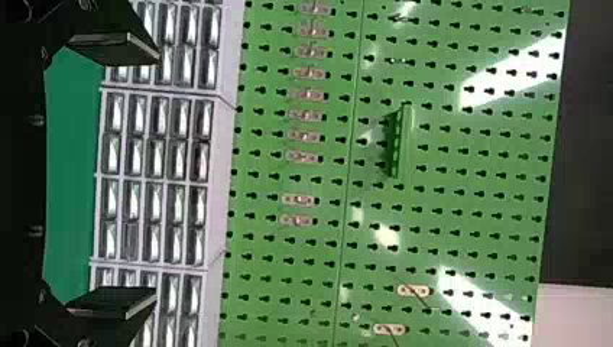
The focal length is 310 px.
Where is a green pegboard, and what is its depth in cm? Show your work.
Location: (427, 184)
Edge pixels: (235, 161), (548, 183)
Apparent size = sqrt((548 - 235)^2 + (183 - 161)^2) = 314 px
True size: about 76.2 cm
Depth = focal length * true size / apparent size = 310 * 76.2 / 314 = 75.2 cm
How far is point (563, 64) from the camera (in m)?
0.81
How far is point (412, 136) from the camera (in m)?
0.75
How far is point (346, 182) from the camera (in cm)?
74.8
